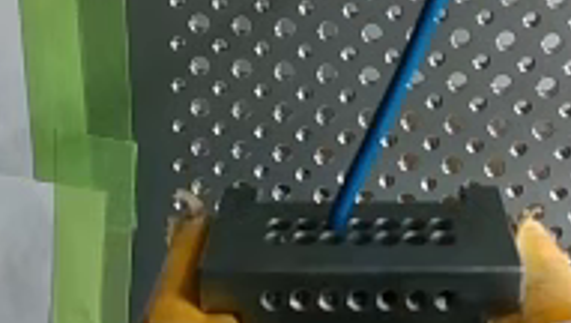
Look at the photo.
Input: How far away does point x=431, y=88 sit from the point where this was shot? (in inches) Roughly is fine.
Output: 16
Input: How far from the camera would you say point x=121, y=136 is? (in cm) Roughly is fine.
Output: 44
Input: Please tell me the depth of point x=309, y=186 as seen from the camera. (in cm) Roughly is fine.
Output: 43
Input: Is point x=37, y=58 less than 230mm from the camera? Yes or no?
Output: no
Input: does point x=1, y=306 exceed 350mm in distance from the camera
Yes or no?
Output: yes
